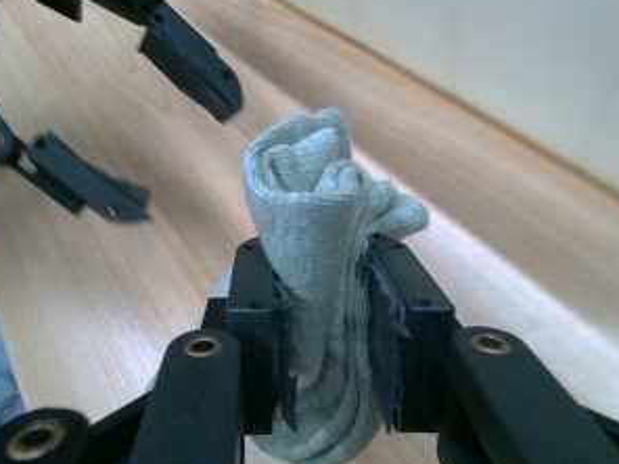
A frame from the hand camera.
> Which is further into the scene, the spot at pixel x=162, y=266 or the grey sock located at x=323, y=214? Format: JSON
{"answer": "spot at pixel x=162, y=266"}
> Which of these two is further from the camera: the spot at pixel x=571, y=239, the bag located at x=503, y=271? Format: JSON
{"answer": null}
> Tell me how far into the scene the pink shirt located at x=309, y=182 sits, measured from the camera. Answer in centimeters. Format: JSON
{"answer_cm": null}
